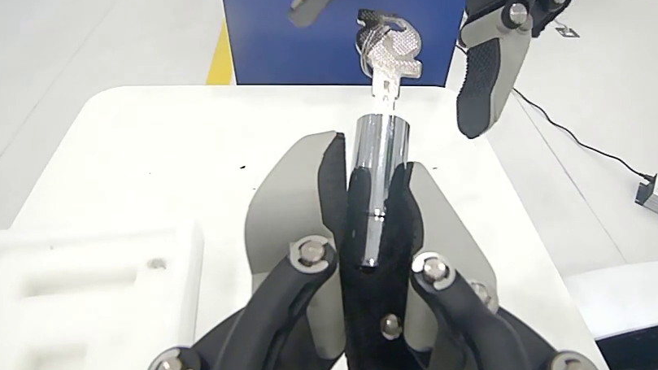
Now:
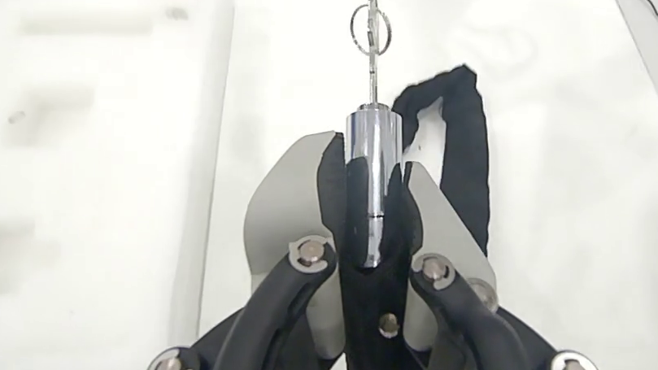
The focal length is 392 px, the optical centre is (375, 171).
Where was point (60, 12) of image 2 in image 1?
[58, 271]
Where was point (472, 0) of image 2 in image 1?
hidden
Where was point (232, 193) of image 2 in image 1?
out of view
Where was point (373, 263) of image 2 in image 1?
moved
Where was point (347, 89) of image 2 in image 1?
hidden
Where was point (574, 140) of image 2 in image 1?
hidden
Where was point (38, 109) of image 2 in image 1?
[39, 368]
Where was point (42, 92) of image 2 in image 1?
[43, 351]
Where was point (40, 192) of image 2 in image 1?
out of view
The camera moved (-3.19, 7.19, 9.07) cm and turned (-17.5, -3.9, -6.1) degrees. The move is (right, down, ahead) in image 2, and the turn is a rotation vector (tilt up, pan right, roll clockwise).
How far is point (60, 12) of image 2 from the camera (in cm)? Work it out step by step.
Same point in image 1: (58, 271)
Lens distortion: too large to triangulate
Estimated depth ≈ 28.4 cm
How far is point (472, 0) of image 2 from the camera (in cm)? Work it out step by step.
Same point in image 1: hidden, so can't triangulate
Estimated depth ≈ 38.5 cm
